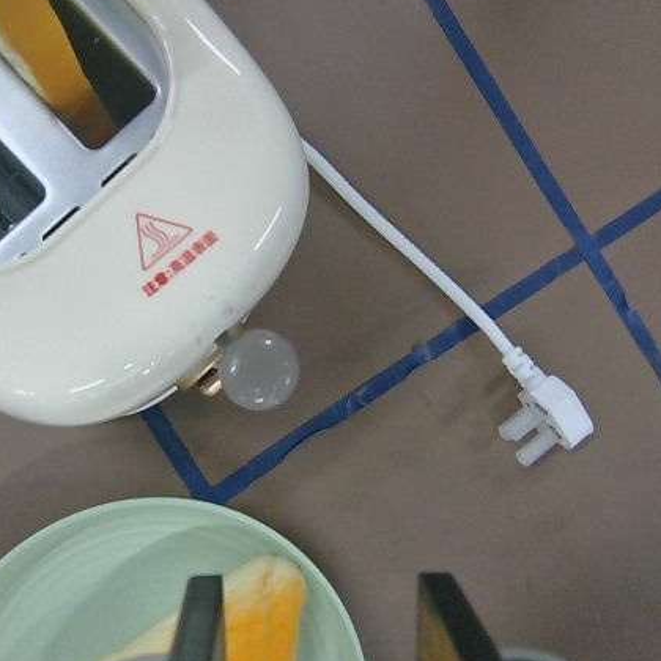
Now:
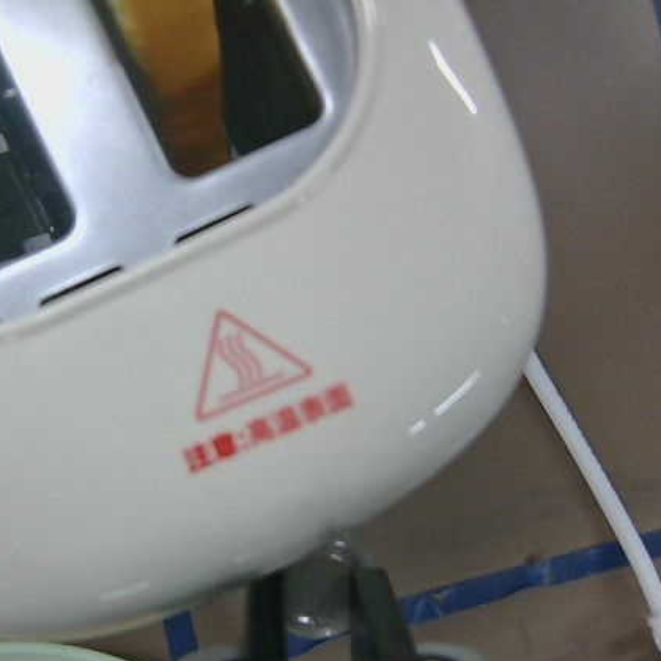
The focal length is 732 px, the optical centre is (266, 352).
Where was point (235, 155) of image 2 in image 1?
[117, 129]
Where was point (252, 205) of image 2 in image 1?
[136, 153]
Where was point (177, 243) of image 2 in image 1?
[103, 185]
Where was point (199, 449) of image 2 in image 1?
[149, 284]
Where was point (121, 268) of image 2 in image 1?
[79, 207]
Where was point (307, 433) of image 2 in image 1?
[200, 260]
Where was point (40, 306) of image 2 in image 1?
[43, 240]
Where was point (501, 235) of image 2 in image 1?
[268, 129]
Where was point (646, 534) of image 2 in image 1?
[484, 304]
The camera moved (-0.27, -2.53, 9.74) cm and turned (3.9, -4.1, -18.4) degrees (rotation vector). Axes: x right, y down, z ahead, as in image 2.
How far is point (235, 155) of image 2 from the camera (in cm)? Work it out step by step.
In image 1: (117, 129)
Lens distortion: small
Corrected for the turn = (117, 129) rotated by (-3.9, 4.1, 18.4) degrees = (240, 157)
Parallax in x = 240 - 235 = 5 px, too small to triangulate
Depth ≈ 12.6 cm
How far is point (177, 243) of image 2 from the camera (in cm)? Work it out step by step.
In image 1: (103, 185)
Lens distortion: small
Corrected for the turn = (103, 185) rotated by (-3.9, 4.1, 18.4) degrees = (210, 204)
Parallax in y = 204 - 243 = -39 px
Pixels from centre = 204 - 352 = -148 px
Depth = (focal length * move down - pixels from centre * move ahead) / parallax = (732 * (-2.53) - (-148) * 9.74) / (-39) = (-1851.96 - (-1441.52)) / (-39) = -410.44 / (-39) = 10.5 cm
